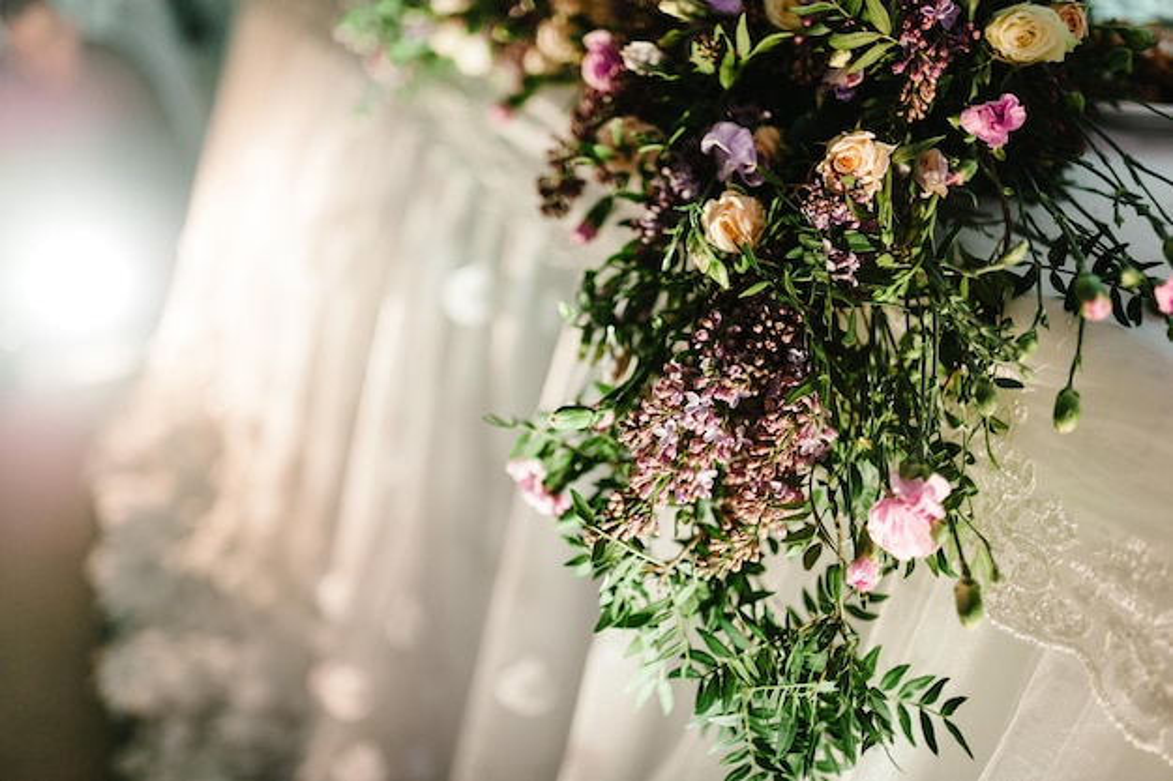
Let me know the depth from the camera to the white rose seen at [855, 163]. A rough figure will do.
about 29 inches

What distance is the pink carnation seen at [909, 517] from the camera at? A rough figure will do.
about 27 inches

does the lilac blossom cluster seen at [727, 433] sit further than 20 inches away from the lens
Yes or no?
yes

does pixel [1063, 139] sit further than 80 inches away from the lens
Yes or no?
no

